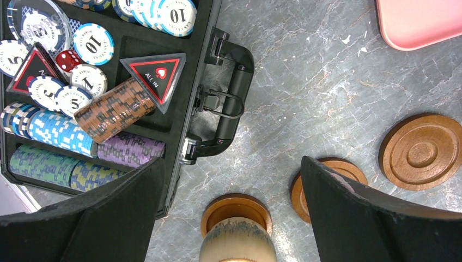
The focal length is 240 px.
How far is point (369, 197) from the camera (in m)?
0.082
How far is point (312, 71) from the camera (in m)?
0.294
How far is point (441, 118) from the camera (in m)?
0.298
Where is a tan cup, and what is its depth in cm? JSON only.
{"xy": [237, 243], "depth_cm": 28.0}
